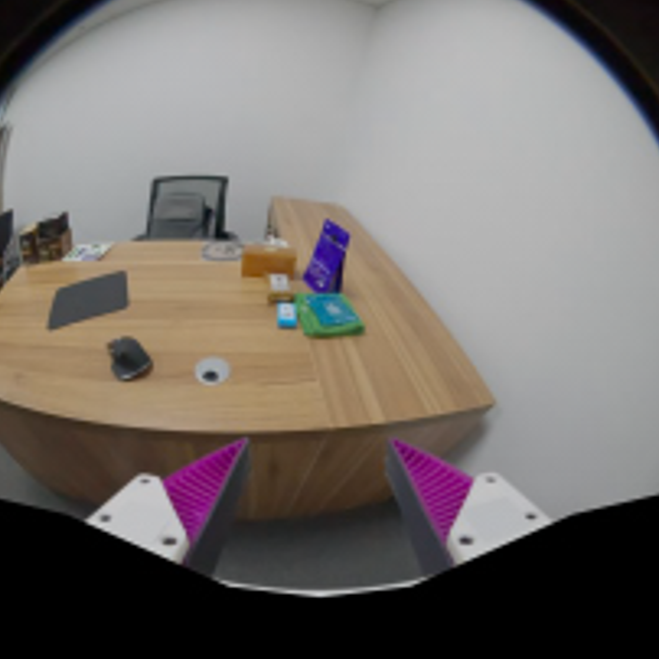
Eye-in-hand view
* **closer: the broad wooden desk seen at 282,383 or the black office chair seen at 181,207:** The broad wooden desk.
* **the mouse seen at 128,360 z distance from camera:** 43.9 cm.
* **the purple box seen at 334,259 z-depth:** 75.5 cm.
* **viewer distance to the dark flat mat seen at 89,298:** 55.3 cm.
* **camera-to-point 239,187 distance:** 180.1 cm.
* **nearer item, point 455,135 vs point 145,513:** Point 145,513.
